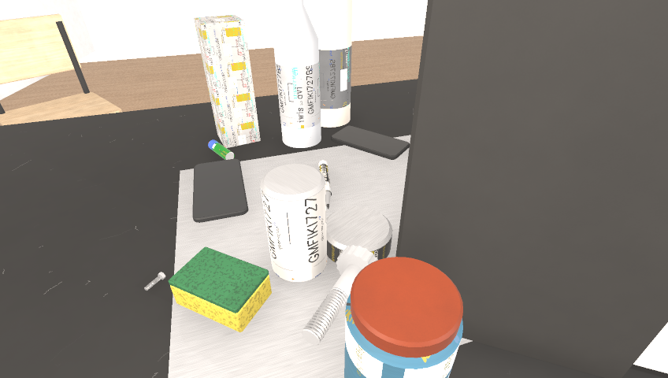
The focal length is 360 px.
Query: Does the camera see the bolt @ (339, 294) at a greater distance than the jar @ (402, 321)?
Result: Yes.
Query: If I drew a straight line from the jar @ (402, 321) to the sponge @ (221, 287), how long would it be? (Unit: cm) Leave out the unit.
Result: 20.4
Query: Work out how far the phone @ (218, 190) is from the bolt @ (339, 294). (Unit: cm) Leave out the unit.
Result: 28.3
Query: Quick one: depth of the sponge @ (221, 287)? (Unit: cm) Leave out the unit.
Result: 36.1
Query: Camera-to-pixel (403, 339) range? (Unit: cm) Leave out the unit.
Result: 21.9
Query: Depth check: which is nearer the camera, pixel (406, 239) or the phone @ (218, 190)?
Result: pixel (406, 239)
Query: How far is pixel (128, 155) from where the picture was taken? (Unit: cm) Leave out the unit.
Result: 66.3
